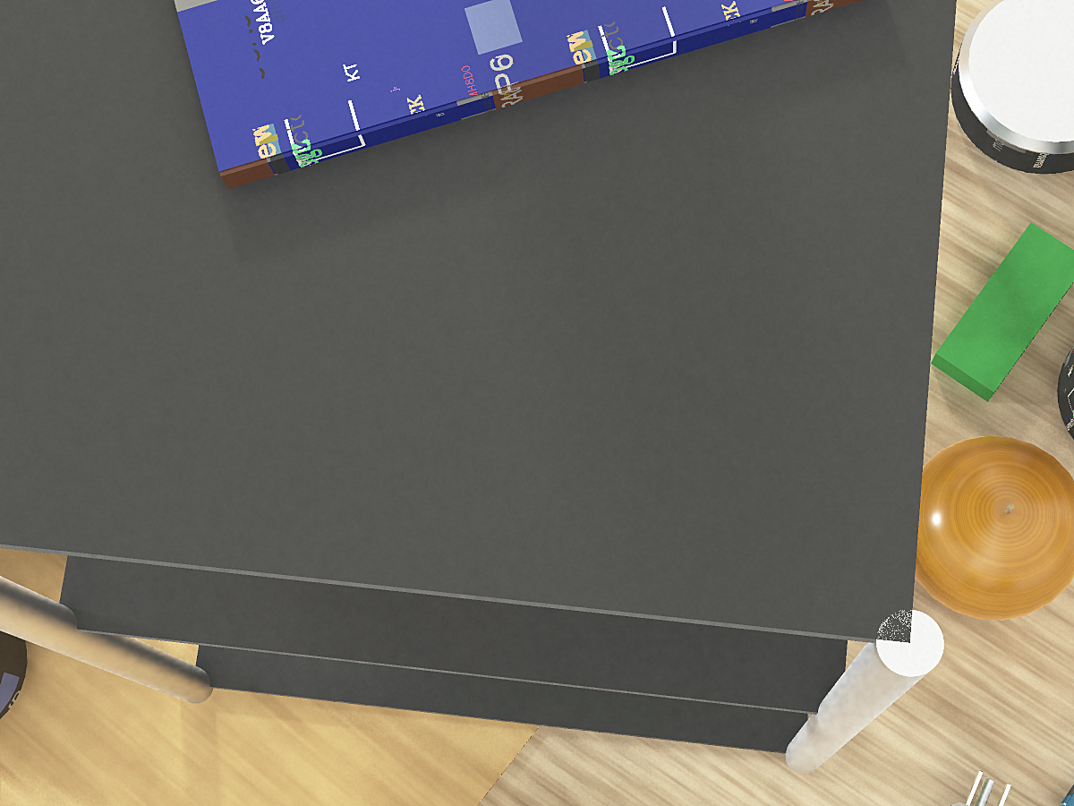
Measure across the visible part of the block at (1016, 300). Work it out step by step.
Physical size ≈ 8.0 cm
Edge pixels: (958, 382), (1059, 241)
Size in pixels = √((1059 - 958)² + (382 - 241)²) = 173 px
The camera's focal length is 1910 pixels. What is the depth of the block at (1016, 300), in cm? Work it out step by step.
Depth = focal length × physical size / size in pixels = 1910 × 8.0 / 173 = 88.3 cm
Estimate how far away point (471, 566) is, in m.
0.467
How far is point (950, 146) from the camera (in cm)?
90.9
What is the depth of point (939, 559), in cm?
80.1
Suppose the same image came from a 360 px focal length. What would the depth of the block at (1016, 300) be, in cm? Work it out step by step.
Depth = focal length × physical size / size in pixels = 360 × 8.0 / 173 = 16.6 cm
